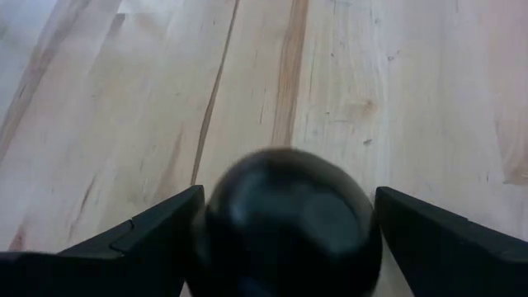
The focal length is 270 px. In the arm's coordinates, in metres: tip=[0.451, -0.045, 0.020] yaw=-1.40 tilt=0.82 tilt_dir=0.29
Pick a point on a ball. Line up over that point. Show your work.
Ball: at (285, 223)
Where the gripper would land: (291, 197)
Gap right in the picture ≈ 0.000 m
Gap up in the picture ≈ -0.018 m
Picture right, in the arm's axes = (cos(yaw), sin(yaw)) = (cos(-1.40), sin(-1.40)) = (0.170, -0.985)
Picture up, in the arm's axes = (-sin(yaw), cos(yaw)) = (0.985, 0.170)
Move = gap right × picture right + gap up × picture up = 0.000 × (0.170, -0.985) + (-0.018) × (0.985, 0.170) = (-0.018, -0.003) m
Target = tip + move = (0.451, -0.045) + (-0.018, -0.003) = (0.433, -0.048) m
Distance to move = √((-0.018)² + (-0.003)²) = 0.018 m
Lined up to begin with (within 0.02 m)? 0.018 < 0.02, so yes
